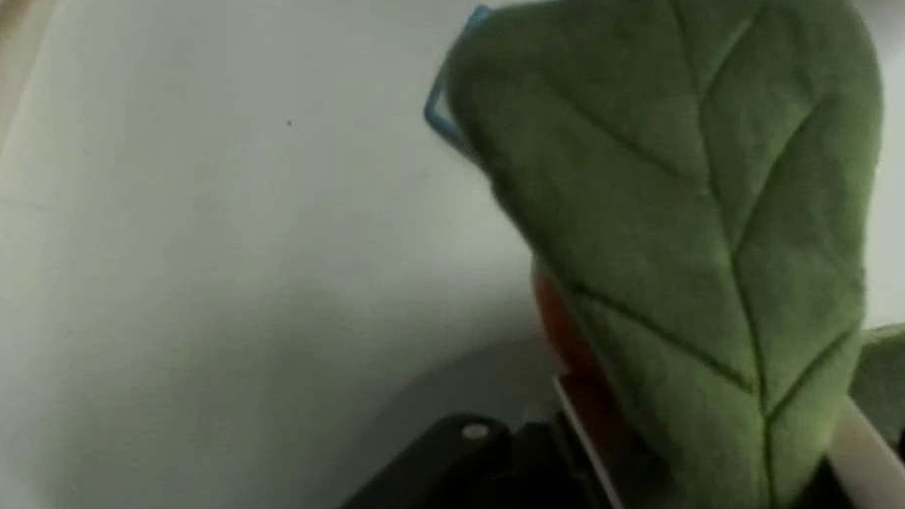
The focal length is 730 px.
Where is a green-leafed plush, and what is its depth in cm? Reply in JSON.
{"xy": [715, 173], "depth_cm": 9.3}
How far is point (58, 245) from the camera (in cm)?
22.0
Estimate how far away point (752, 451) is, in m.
0.09
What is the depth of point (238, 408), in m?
0.22
